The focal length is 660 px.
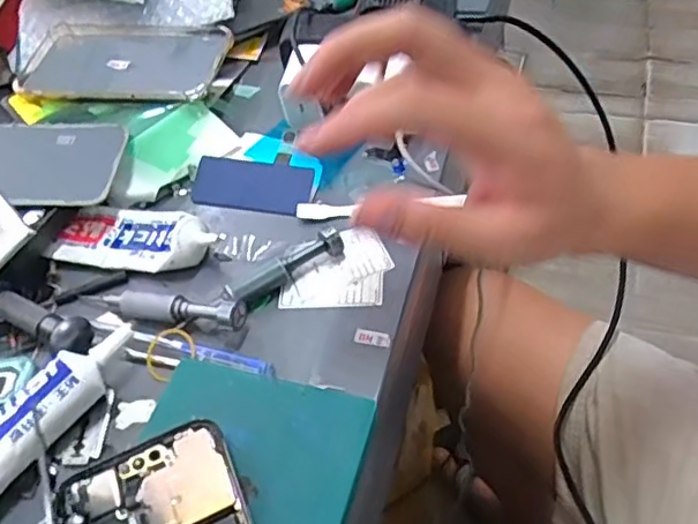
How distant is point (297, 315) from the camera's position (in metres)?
0.381

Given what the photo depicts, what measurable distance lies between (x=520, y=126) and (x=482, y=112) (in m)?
0.018

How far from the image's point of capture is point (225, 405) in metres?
0.329

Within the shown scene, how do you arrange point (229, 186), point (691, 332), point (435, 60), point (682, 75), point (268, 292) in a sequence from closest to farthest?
point (435, 60)
point (268, 292)
point (229, 186)
point (691, 332)
point (682, 75)

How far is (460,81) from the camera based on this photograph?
273 mm

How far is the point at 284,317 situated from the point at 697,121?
139.1 cm

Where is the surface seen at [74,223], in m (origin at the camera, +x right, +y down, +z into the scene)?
(-0.174, -0.025, 0.432)

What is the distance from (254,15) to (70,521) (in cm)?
41.1

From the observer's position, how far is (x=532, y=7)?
6.307ft

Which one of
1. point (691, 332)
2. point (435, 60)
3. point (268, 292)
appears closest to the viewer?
point (435, 60)

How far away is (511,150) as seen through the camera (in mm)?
276

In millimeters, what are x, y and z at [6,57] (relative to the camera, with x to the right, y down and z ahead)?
(-287, -172, 573)

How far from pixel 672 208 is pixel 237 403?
0.822ft

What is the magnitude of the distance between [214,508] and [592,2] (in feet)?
6.649

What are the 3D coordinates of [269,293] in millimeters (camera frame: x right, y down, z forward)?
(-46, 18, 388)

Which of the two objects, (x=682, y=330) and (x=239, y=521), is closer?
(x=239, y=521)

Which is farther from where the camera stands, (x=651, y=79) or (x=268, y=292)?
(x=651, y=79)

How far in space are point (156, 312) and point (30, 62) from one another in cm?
28.3

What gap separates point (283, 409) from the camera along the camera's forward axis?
32.4cm

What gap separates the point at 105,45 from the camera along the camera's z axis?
537 mm

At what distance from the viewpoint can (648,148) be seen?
146.6 centimetres

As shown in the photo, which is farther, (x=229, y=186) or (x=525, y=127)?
(x=229, y=186)

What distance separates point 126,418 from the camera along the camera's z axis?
35.0cm
